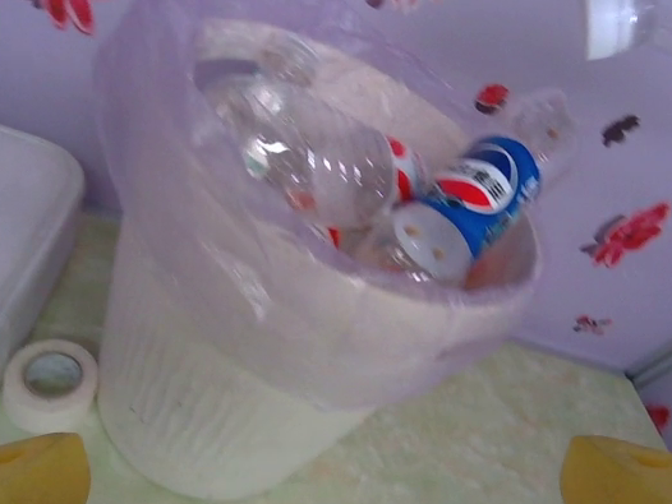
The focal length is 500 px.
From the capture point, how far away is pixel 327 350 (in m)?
0.22

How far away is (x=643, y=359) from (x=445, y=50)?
2.300ft

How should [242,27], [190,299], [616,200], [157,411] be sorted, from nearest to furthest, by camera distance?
[190,299], [157,411], [242,27], [616,200]

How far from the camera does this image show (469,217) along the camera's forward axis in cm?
28.1

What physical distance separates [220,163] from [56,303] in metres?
0.35

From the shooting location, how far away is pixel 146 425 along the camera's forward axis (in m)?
0.34

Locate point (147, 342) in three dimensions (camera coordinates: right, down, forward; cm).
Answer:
(-11.0, 5.3, 28.6)

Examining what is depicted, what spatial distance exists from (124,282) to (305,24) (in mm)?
231

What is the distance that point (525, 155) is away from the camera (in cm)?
30.6

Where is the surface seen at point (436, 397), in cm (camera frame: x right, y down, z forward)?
(12.4, 18.1, 61.9)

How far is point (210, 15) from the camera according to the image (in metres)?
0.31

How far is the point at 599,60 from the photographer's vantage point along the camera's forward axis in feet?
1.74

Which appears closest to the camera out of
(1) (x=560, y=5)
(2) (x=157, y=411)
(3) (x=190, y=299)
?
(3) (x=190, y=299)

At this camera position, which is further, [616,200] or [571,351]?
[571,351]

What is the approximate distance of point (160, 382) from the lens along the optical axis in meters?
0.29

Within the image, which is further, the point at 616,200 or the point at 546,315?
the point at 546,315

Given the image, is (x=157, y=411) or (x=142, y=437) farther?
(x=142, y=437)

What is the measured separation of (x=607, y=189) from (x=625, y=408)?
0.39 metres

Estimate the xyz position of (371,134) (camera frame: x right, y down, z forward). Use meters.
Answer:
(0.022, -0.073, 0.316)

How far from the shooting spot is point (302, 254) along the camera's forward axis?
0.20m

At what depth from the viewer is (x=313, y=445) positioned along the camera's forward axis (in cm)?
33.3

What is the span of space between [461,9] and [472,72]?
0.06 meters

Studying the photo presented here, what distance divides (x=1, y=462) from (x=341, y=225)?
250 mm
